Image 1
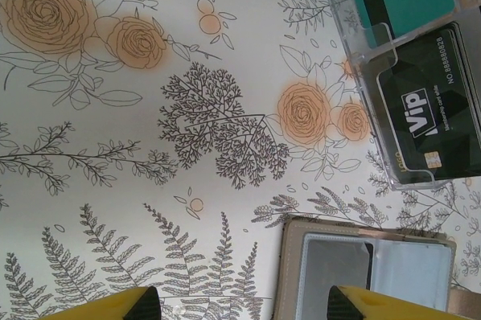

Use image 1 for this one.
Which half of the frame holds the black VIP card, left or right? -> right
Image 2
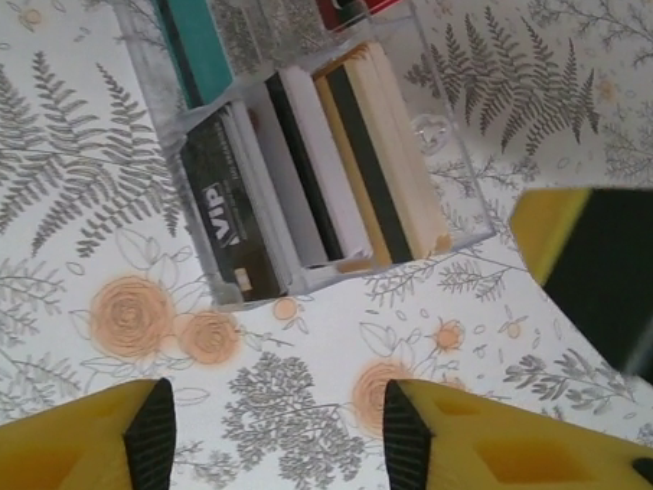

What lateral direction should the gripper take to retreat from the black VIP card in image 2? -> right
